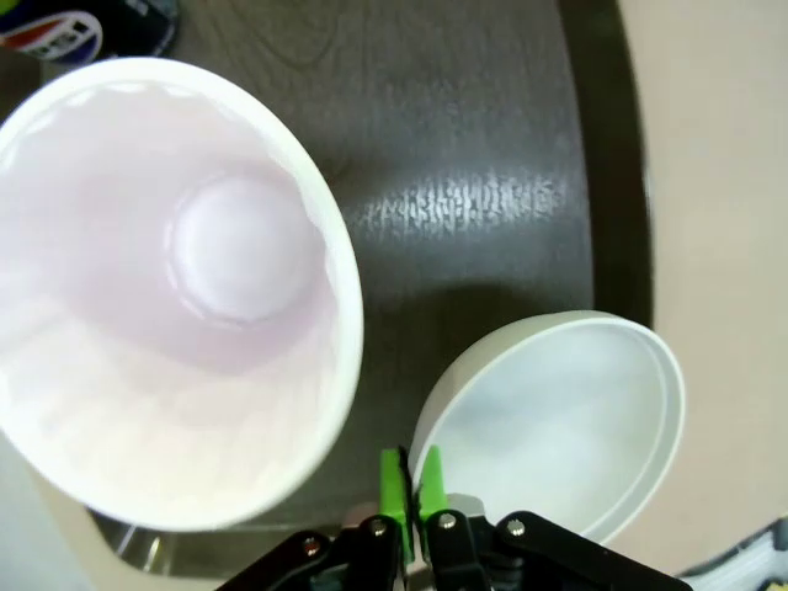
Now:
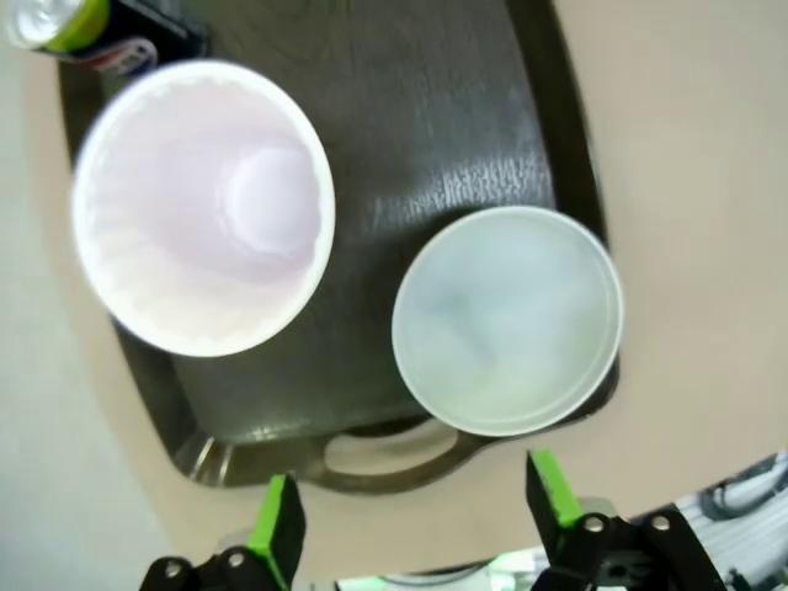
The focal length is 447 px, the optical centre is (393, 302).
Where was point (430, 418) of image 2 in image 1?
hidden
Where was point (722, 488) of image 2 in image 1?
hidden
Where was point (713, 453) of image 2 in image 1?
[701, 535]
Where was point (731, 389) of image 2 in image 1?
[729, 474]
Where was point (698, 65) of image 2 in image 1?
[752, 131]
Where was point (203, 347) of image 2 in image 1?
[143, 509]
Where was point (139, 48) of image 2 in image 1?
[77, 25]
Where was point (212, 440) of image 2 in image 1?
hidden
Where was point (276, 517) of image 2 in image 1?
on the gripper
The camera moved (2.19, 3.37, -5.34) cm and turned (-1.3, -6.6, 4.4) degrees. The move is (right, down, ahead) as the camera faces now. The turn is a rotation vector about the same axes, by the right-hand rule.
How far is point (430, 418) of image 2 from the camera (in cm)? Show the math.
Match in image 1: hidden, so can't triangulate
Depth by eye ~ 27.1 cm
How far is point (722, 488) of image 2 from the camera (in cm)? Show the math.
Match in image 1: hidden, so can't triangulate
Depth by eye ~ 45.1 cm
